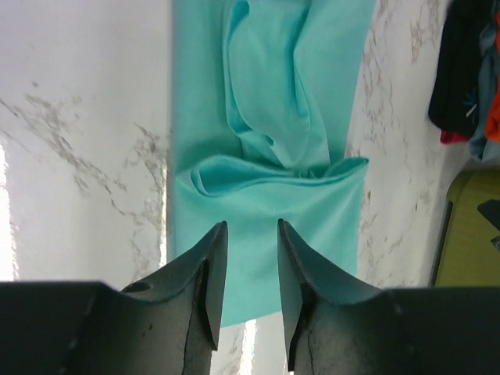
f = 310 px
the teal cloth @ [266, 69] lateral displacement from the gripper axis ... 1.4 centimeters right
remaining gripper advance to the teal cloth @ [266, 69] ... 19.1 centimeters
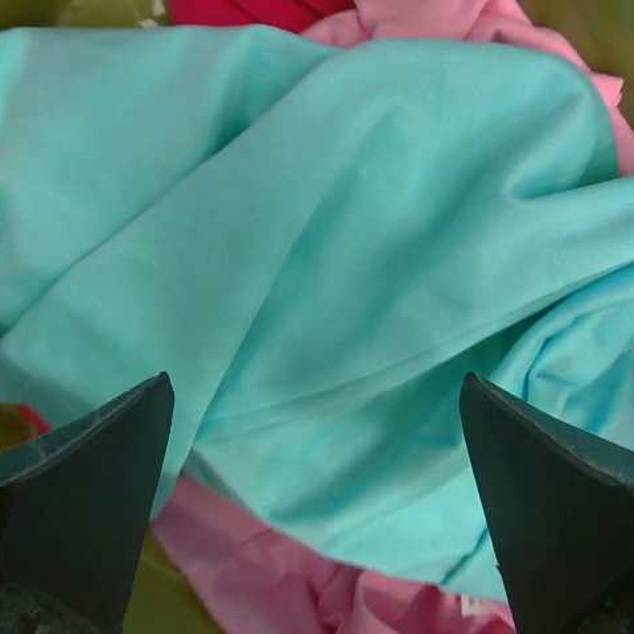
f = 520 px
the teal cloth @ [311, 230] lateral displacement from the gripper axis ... 0.1 centimeters left
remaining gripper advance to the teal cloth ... 4.9 centimeters
